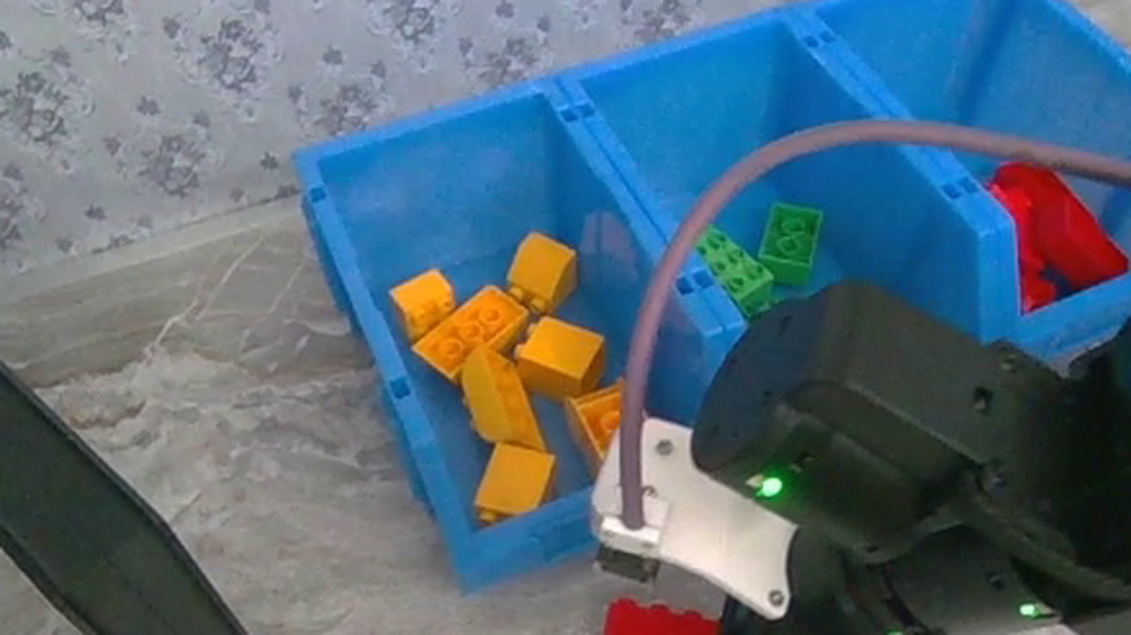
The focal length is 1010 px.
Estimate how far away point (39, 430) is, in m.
0.361
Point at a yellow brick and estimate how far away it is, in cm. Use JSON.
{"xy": [561, 358], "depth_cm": 55.7}
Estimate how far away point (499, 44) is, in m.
0.673
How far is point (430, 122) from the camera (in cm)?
54.8
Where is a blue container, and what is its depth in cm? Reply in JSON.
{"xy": [445, 186], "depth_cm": 58.2}
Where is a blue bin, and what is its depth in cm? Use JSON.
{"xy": [965, 42], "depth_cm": 66.0}
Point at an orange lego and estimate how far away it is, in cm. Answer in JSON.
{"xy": [492, 320], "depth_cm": 58.7}
